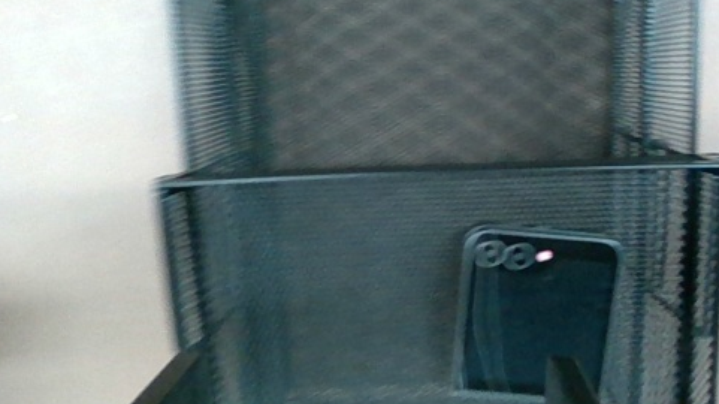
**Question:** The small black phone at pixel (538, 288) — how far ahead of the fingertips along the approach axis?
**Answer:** Around 10.4 cm to go.

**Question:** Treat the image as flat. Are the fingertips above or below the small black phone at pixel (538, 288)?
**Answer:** The fingertips appear below the small black phone at pixel (538, 288) in the image.

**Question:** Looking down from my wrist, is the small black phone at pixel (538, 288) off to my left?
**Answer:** no

